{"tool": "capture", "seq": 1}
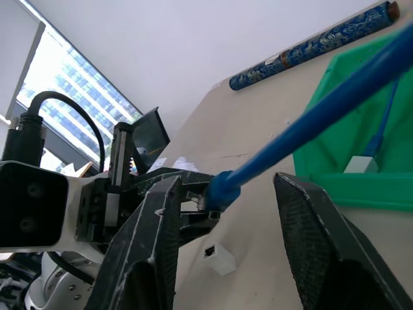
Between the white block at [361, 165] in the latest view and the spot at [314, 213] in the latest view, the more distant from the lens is the white block at [361, 165] in the latest view.
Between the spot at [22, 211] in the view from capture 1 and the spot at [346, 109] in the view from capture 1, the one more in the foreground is the spot at [346, 109] in the view from capture 1.
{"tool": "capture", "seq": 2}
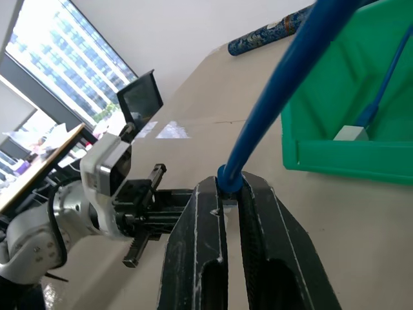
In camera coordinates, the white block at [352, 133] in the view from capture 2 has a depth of 22 centimetres.
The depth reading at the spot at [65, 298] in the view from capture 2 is 35 centimetres.
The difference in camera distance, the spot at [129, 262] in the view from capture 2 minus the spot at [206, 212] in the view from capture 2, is 17 centimetres.
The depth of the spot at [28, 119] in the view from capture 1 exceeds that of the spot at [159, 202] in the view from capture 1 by 8 centimetres.
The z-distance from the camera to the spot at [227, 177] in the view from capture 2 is 8 centimetres.
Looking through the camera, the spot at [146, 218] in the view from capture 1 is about 7 centimetres away.
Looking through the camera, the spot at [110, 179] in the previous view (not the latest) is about 17 centimetres away.
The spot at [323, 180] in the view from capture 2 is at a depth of 23 centimetres.
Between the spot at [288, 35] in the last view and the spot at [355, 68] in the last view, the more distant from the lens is the spot at [288, 35] in the last view.
